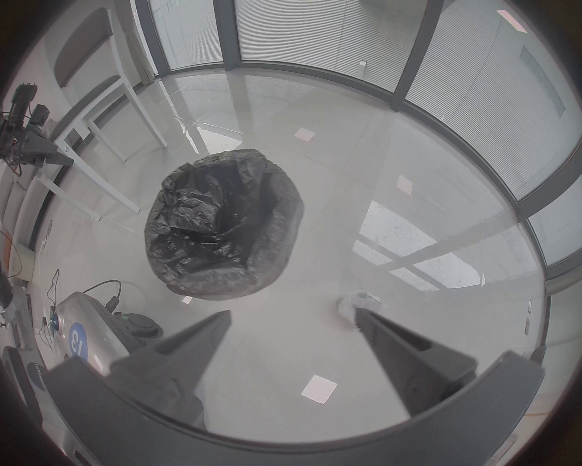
1. Depth reading at the spot at pixel (193,206), in cm?
24.6 centimeters
2. Tell me whether the spot at pixel (200,184) is closer to the camera than the spot at pixel (155,167). Answer yes or no.
yes
3. whats closer to the camera the spot at pixel (267,369) or the spot at pixel (303,117)
the spot at pixel (267,369)
4. How far does the spot at pixel (358,274) lie from the point of view of this shot, in cm?
41.1 centimeters
5. In three-dimensional space, how far apart are the spot at pixel (200,184) and the spot at pixel (193,206), in cm?
4.2 centimeters
6. how far away is the spot at pixel (155,167) from the spot at pixel (303,117)
Give it in cm.
73.7 centimeters
7. From the spot at pixel (358,274), how far is the spot at pixel (351,248), in cm?
7.6 centimeters
